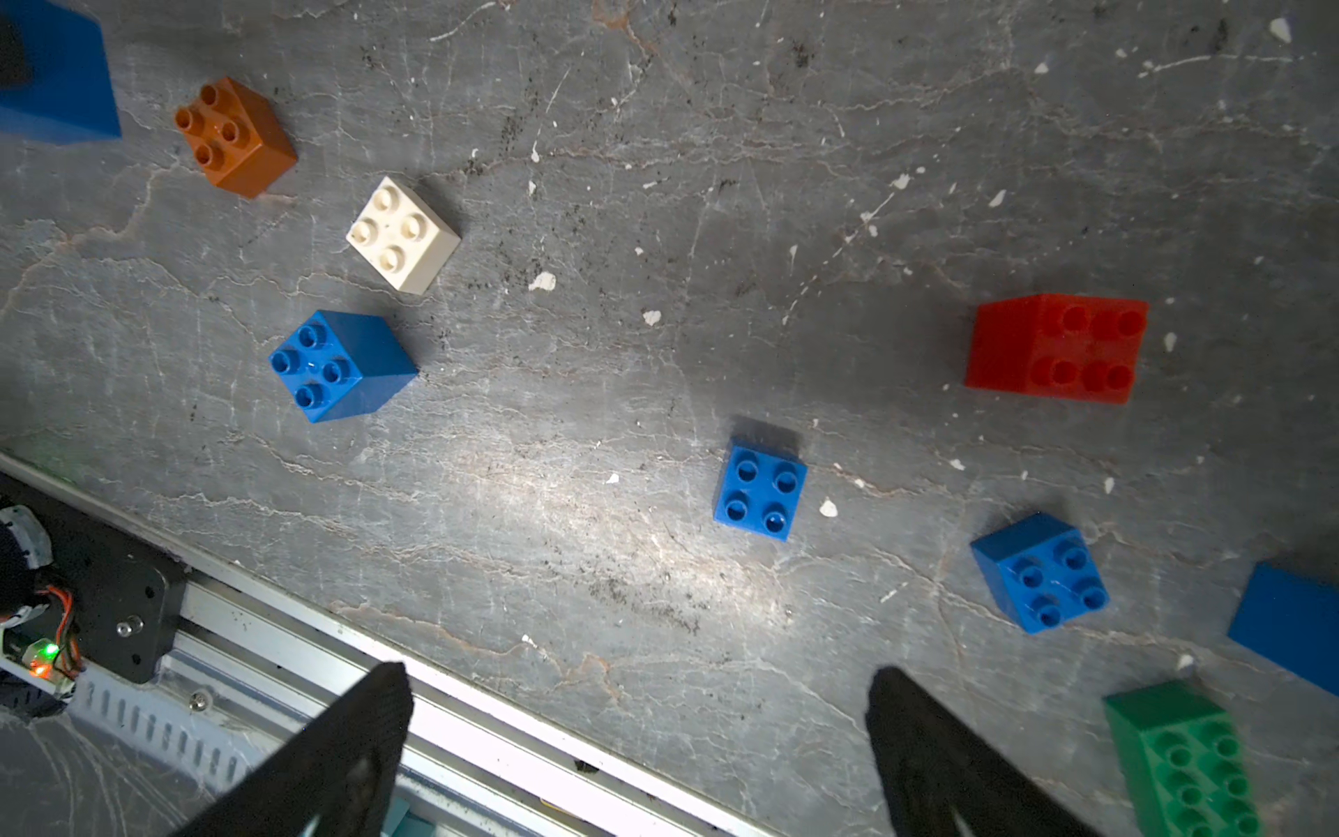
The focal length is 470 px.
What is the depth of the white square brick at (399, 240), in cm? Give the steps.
Physical span ~ 3.3 cm
Endpoints: (378, 271), (425, 204)
Apparent span = sqrt((425 - 378)**2 + (271 - 204)**2) = 82 px
Distance = focal length * physical span / apparent span = 470 * 3.3 / 82 = 18.9 cm
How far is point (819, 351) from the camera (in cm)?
20.1
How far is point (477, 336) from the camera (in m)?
0.219
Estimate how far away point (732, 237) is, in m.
0.200
